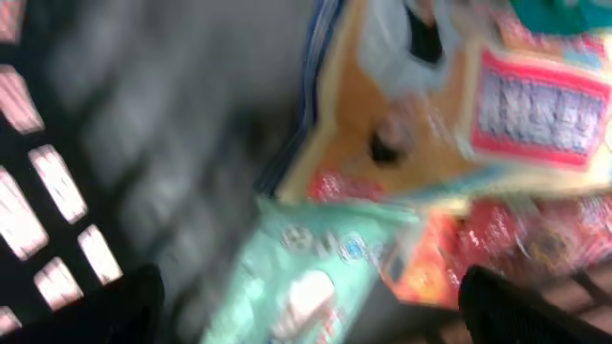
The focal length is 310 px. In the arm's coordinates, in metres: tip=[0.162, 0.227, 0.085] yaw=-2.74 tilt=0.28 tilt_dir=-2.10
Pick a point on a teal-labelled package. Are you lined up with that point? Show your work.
Teal-labelled package: pixel (307, 270)
Where the gripper would land: (283, 219)
Error right in the picture ~ 0.010 m
Error up in the picture ~ -0.027 m
Picture right, in the arm's axes = (cos(yaw), sin(yaw)) = (cos(-2.74), sin(-2.74)) = (-0.920, -0.391)
Picture up, in the arm's axes = (-sin(yaw), cos(yaw)) = (0.391, -0.920)
Move = error right * picture right + error up * picture up = 0.010 * (-0.920, -0.391) + (-0.027) * (0.391, -0.920) = (-0.020, 0.021) m
New position = tip + move = (0.162, 0.227) + (-0.020, 0.021) = (0.142, 0.248) m
Length of the move = sqrt((-0.020)**2 + 0.021**2) = 0.029 m
Lined up (within 0.02 m)? 0.029 >= 0.02, so no
